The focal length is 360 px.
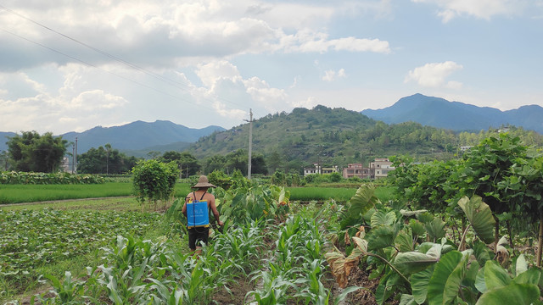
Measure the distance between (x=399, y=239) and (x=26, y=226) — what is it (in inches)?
352

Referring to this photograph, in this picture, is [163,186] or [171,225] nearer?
[171,225]

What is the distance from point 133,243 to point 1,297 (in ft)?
5.56

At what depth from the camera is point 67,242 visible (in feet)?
24.1

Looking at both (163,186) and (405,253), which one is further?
(163,186)

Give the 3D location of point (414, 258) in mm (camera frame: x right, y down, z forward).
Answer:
(938, 699, 2354)

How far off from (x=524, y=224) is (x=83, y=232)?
8.62 metres

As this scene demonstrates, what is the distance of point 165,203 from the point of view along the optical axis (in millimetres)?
17062

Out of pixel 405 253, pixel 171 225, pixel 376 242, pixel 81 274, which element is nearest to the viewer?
pixel 405 253

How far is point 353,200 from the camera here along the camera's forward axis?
4.68m

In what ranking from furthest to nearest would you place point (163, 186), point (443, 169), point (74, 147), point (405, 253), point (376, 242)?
point (74, 147) → point (163, 186) → point (443, 169) → point (376, 242) → point (405, 253)

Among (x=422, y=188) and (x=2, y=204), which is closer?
(x=422, y=188)

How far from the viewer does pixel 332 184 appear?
41.1 metres

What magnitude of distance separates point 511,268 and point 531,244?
2.27 metres

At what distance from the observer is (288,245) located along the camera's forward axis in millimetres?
5180

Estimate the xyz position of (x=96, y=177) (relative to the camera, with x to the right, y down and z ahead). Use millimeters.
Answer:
(-17247, 2464, 35312)

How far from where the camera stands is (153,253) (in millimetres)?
4848

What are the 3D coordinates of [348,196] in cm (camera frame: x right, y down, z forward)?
(400, 232, 1869)

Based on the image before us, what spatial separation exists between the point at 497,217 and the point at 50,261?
6872 millimetres

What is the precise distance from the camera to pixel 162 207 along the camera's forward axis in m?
16.1

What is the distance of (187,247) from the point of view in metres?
6.84

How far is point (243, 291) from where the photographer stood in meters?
4.75

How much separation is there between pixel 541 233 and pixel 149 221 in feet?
31.7
